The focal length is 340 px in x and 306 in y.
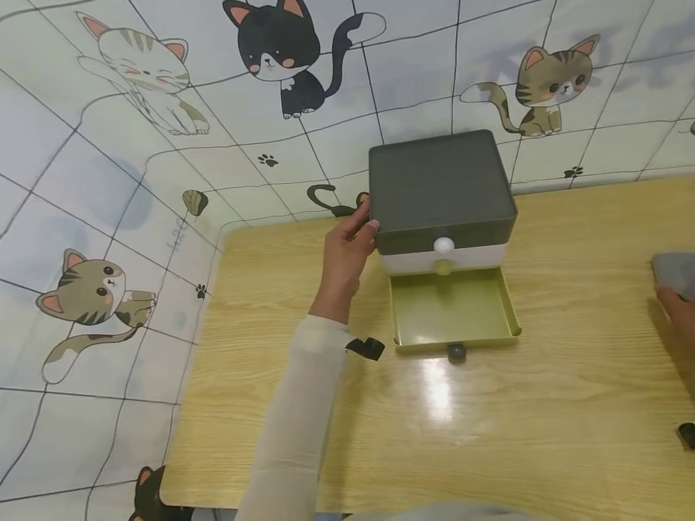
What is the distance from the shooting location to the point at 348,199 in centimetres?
72.7

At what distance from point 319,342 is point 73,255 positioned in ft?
1.148

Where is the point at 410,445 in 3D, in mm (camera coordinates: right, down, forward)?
(96, 312, 515)

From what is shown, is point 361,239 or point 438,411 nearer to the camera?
point 361,239

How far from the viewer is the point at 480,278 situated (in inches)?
24.88

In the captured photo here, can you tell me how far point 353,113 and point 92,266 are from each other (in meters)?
0.451

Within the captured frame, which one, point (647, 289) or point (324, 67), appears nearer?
point (324, 67)

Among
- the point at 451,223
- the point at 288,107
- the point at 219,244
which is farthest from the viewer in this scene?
the point at 219,244

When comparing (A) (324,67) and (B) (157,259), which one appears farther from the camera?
(B) (157,259)

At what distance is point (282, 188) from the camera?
697mm

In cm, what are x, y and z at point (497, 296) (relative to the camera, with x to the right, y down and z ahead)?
(26.8, 7.0, 60.2)

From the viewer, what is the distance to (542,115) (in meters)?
0.556

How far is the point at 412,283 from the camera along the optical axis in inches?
25.92

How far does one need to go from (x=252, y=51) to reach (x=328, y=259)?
1.019ft

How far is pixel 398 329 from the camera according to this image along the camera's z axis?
605 millimetres

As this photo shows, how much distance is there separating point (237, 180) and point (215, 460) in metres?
0.547

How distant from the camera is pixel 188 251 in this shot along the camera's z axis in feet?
2.244

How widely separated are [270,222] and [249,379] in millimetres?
380

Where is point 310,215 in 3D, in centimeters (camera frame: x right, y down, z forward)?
(-8.5, -11.4, 78.9)

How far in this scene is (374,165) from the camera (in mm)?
553

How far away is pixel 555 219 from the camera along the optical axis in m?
0.640

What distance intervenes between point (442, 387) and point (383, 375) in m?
0.099

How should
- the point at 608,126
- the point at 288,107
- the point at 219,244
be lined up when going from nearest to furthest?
the point at 288,107 → the point at 608,126 → the point at 219,244
